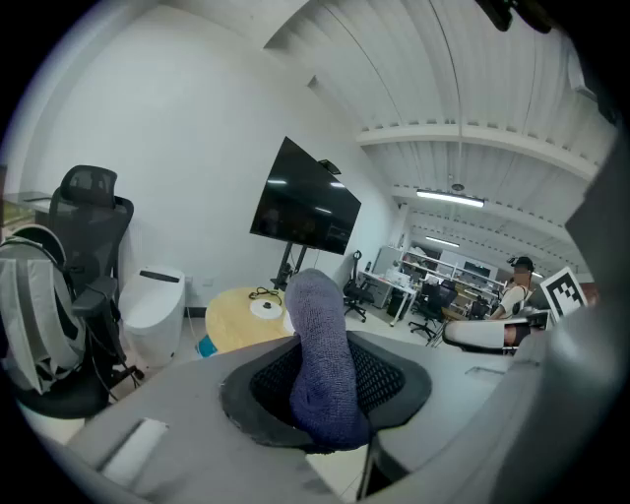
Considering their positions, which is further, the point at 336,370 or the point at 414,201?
the point at 414,201

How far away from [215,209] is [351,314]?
2.53 metres

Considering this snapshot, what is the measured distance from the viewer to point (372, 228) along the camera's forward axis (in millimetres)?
2933

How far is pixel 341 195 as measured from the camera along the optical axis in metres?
1.42

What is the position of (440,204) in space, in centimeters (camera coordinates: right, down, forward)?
(290.9, -118.9, 288.6)

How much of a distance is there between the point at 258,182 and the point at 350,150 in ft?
4.79

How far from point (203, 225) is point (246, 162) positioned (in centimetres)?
63.6

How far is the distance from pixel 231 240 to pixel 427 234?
5723mm

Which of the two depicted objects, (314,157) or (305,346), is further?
(314,157)

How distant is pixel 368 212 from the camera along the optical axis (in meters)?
2.65

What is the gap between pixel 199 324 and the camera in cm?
105.4

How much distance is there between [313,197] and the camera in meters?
1.18

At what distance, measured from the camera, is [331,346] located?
0.08 meters

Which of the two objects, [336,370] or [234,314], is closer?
[336,370]

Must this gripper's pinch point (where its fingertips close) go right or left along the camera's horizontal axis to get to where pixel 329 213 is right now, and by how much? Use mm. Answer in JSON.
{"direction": "right", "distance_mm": 89}

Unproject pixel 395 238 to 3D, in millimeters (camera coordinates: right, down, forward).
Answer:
(2085, -411, 3805)

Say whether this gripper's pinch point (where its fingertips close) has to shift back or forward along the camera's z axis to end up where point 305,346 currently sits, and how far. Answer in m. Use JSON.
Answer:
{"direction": "back", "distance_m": 0.024}

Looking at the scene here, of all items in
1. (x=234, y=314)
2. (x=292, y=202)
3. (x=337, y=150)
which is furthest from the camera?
(x=337, y=150)

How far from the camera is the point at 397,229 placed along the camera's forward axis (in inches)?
149.47

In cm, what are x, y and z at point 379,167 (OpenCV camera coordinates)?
(115.8, -165.3, 250.9)

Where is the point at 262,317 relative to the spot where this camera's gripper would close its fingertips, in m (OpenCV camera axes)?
(-0.233, 0.200, 0.431)

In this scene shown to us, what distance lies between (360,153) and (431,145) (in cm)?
106.5

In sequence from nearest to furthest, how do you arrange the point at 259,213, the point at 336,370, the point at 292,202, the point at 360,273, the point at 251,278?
the point at 336,370 → the point at 259,213 → the point at 292,202 → the point at 251,278 → the point at 360,273

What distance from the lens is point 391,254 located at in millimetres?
3301

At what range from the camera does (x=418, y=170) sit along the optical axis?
2.21 m

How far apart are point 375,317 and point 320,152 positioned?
2.91m

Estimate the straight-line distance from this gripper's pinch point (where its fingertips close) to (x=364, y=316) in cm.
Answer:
260.5
